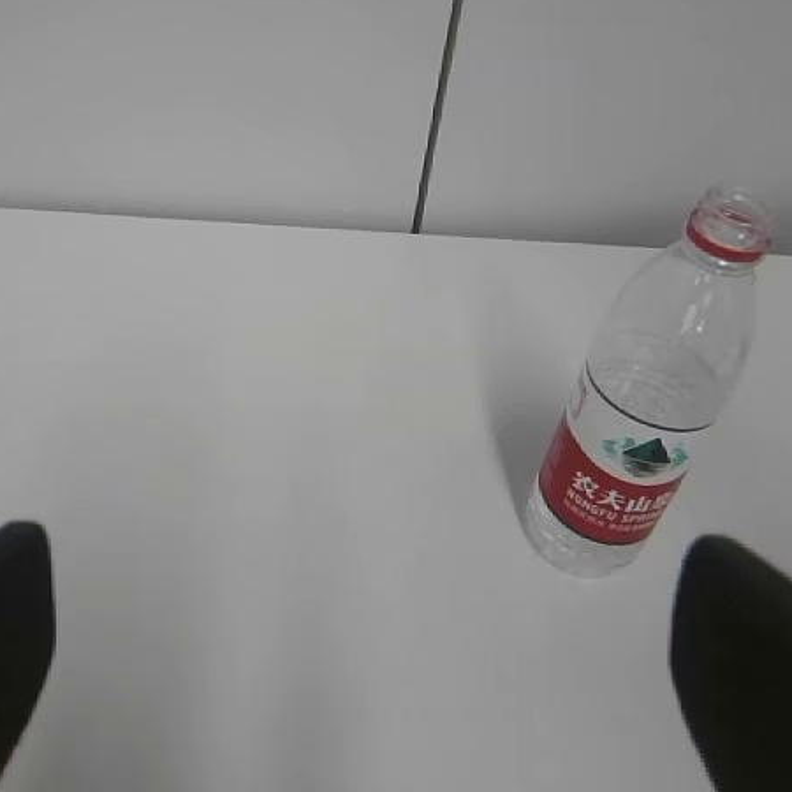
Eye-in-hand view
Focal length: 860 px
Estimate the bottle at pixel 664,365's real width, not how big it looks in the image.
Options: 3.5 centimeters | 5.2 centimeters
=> 5.2 centimeters
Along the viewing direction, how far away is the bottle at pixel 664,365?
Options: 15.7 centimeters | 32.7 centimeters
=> 32.7 centimeters
